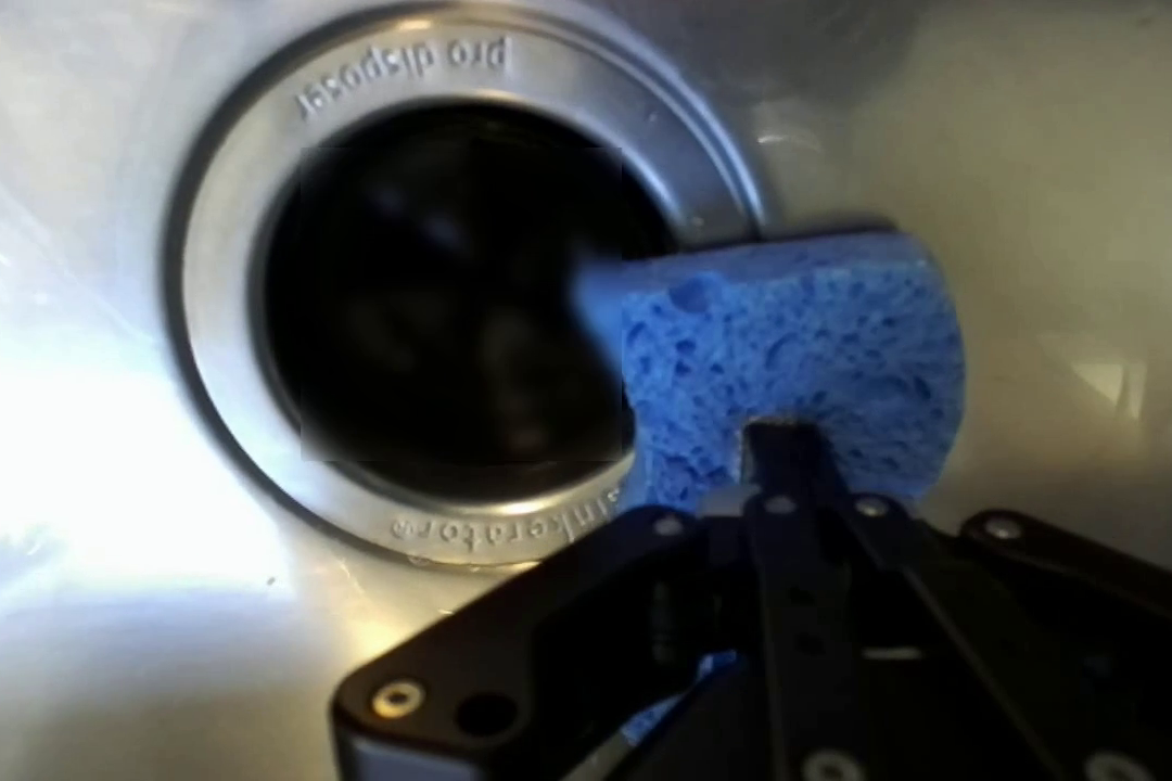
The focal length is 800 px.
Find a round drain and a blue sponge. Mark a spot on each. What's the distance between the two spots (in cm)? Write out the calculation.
Round drain: pixel (221, 315), depth ≈ 15.7 cm
Blue sponge: pixel (800, 348), depth ≈ 15.3 cm
Offset in the image plane ≈ 11.3 cm
Depth offset = 15.7 − 15.3 = 0.4 cm
Total distance = √(offset in the image plane² + depth offset²) = √(11.3² + 0.4²) = 11.3 cm
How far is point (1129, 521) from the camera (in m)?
0.194
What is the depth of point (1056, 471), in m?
0.187
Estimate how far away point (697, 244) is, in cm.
16.2
